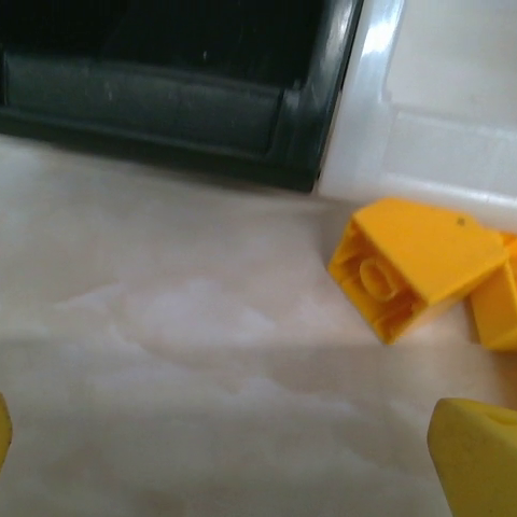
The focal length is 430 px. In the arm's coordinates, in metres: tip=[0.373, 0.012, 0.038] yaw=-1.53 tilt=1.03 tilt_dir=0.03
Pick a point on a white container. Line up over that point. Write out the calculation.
White container: at (451, 119)
Going straight down, the gripper lands at: (217, 439)
Offset right in the picture ≈ 0.063 m
Offset up in the picture ≈ 0.074 m
Picture right, in the arm's axes = (cos(yaw), sin(yaw)) = (cos(-1.53), sin(-1.53)) = (0.041, -0.999)
Picture up, in the arm's axes = (-sin(yaw), cos(yaw)) = (0.999, 0.041)
Move = offset right · picture right + offset up · picture up = 0.063 · (0.041, -0.999) + 0.074 · (0.999, 0.041) = (0.077, -0.060) m
New position = tip + move = (0.373, 0.012) + (0.077, -0.060) = (0.450, -0.048) m
Distance to move = √(0.077² + (-0.060)²) = 0.098 m
Already lined up (within 0.02 m)? 0.098 ≥ 0.02, so no
